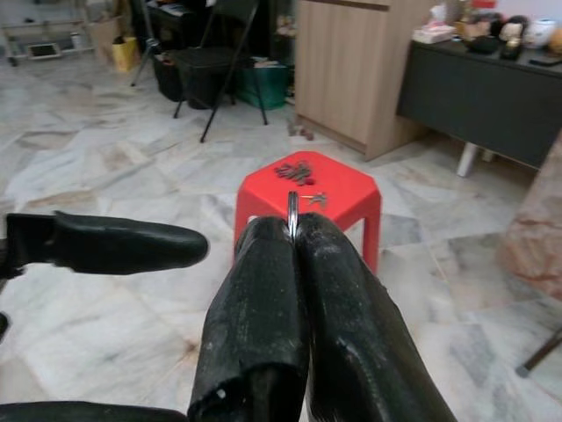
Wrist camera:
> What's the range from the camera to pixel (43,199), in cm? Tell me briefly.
Roughly 152.9 cm from the viewpoint.
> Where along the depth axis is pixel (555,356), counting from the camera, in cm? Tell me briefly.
Close to 96.2 cm.
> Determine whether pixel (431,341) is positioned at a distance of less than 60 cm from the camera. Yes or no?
No
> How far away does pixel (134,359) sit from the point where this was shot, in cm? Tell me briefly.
Maybe 94.6 cm.
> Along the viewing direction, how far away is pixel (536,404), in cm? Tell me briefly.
86.4 cm from the camera.
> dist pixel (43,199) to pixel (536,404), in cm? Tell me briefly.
About 185.2 cm, straight-line.
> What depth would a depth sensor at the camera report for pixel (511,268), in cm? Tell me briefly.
Looks like 88.0 cm.
